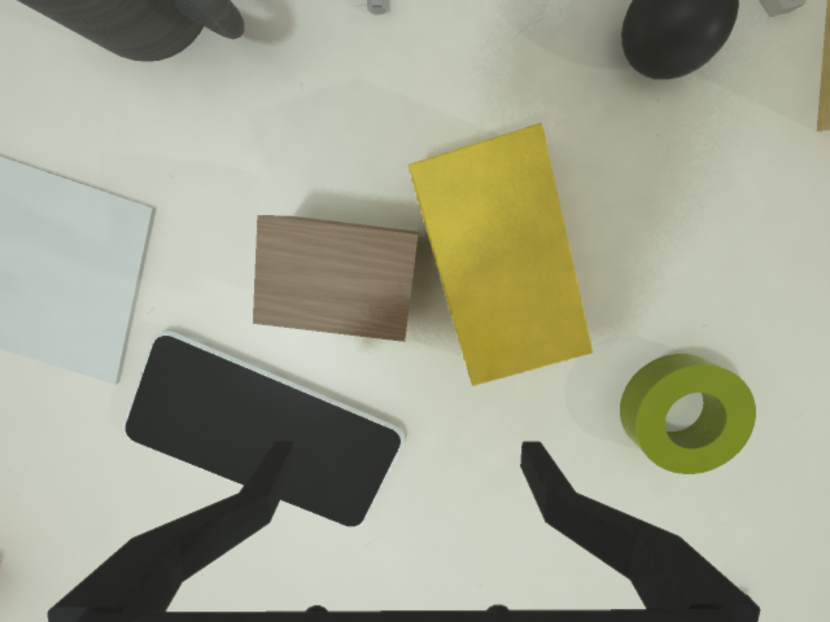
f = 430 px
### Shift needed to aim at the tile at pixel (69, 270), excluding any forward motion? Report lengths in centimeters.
17.9 to the left / 5.7 up

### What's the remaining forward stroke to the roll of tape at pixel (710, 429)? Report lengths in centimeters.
7.2

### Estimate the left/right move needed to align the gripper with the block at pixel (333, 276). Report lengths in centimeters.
3.1 to the left

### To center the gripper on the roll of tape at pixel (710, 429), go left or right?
right

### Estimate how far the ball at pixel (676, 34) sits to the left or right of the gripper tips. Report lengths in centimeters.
10.7 to the right

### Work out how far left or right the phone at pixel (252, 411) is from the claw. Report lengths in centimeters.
8.7 to the left

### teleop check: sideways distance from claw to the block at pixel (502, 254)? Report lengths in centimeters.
4.0 to the right

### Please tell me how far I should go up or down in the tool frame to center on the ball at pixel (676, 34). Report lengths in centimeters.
15.5 up

